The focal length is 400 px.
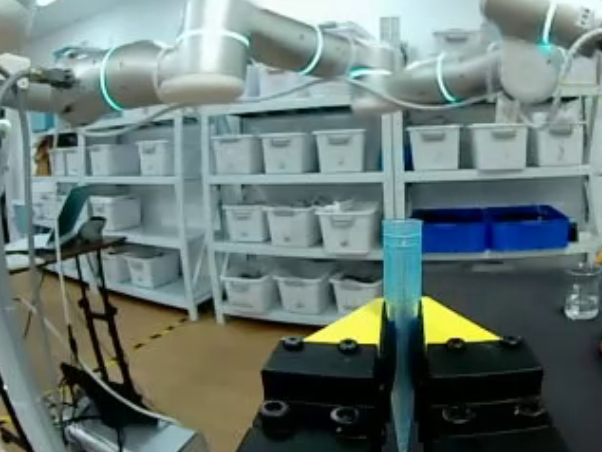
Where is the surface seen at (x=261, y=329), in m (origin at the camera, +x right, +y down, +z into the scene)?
(-0.274, 0.657, 2.500)

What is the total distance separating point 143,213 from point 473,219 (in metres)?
2.70

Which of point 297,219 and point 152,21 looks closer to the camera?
point 297,219

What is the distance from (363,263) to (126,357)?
1.58m

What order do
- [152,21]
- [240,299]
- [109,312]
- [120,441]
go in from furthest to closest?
[152,21] → [240,299] → [109,312] → [120,441]

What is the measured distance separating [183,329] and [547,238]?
222.0cm

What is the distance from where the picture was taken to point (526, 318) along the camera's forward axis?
57.7 cm

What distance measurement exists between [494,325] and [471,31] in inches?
73.16

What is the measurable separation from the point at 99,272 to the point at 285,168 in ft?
4.00

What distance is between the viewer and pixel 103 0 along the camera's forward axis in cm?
323.8

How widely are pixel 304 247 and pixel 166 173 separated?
3.627 ft

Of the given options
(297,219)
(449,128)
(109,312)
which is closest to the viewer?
(109,312)

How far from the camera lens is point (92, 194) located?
10.597 feet

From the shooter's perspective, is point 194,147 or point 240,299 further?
point 194,147

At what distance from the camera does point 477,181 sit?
2347 mm

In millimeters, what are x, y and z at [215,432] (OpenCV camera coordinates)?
(-389, 832, 1452)

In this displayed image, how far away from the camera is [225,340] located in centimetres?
233.8

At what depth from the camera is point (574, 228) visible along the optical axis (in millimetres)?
1796

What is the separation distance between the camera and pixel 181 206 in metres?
2.54

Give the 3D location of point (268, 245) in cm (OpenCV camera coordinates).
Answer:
(-19.4, 11.9, 238.2)

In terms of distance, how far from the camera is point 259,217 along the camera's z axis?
245.0cm

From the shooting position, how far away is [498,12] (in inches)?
17.55

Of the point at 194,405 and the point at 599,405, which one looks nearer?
the point at 599,405
